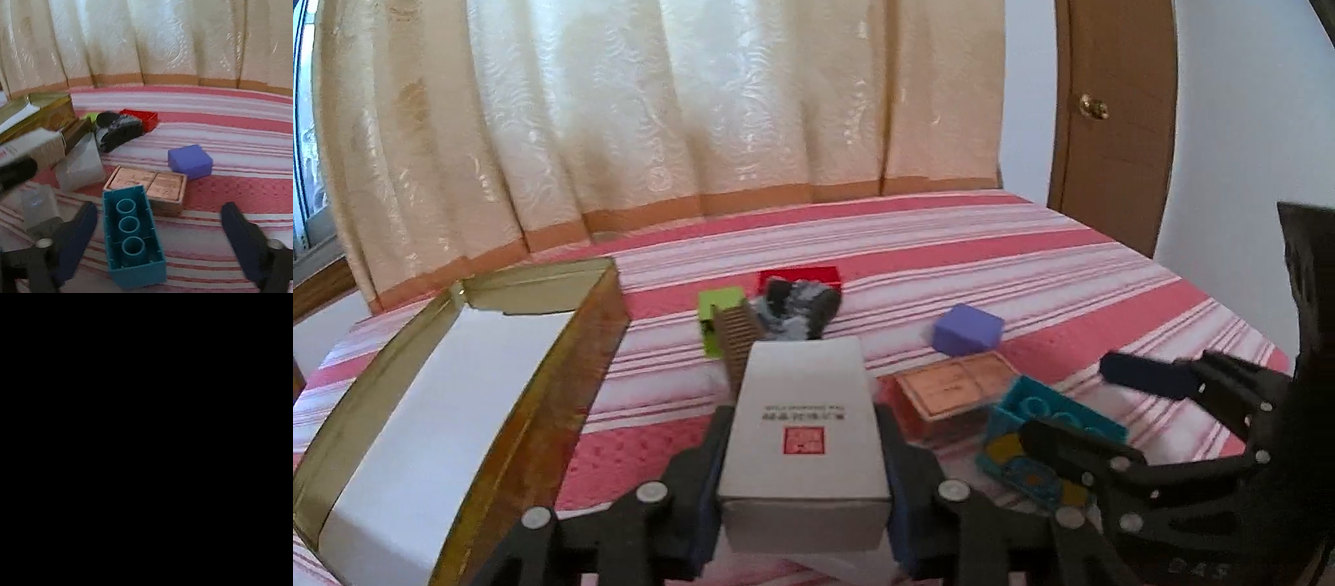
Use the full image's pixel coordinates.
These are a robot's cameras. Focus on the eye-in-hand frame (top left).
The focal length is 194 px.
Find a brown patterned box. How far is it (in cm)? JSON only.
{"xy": [153, 187], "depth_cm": 17.4}
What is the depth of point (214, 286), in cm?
10.9
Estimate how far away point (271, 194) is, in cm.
17.8
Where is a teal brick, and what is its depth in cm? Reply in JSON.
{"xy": [133, 234], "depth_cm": 11.1}
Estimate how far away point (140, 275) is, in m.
0.096
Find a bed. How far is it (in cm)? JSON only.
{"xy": [282, 155], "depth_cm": 23.3}
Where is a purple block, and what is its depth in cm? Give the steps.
Position in the image: (189, 162)
Opposite edges: (169, 167), (211, 158)
Size in pixels = √((211 - 169)² + (167 - 158)²) = 43 px
Actual size ≈ 4.7 cm
Distance from the camera = focal length · actual size / size in pixels = 194 · 4.7 / 43 = 21.2 cm
